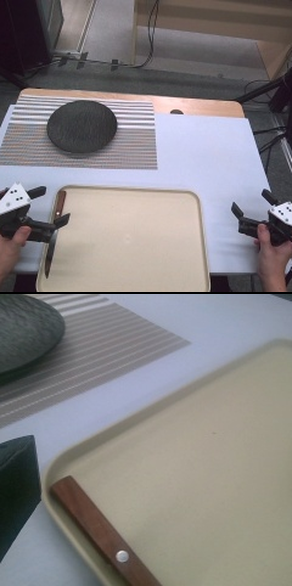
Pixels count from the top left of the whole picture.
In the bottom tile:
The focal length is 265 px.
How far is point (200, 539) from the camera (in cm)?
16.4
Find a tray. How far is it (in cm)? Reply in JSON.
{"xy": [224, 476], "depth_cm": 19.9}
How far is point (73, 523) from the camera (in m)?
0.154
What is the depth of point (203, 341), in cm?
35.9
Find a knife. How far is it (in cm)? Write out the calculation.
Position in the image: (102, 534)
Endpoints: (95, 544), (114, 528)
Span in the image = sqrt((114 - 95)**2 + (544 - 528)**2) = 25 px
Actual span ~ 1.4 cm
Distance = focal length * actual span / span in the image = 265 * 1.4 / 25 = 14.8 cm
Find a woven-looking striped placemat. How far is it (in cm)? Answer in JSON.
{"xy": [66, 361], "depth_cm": 28.1}
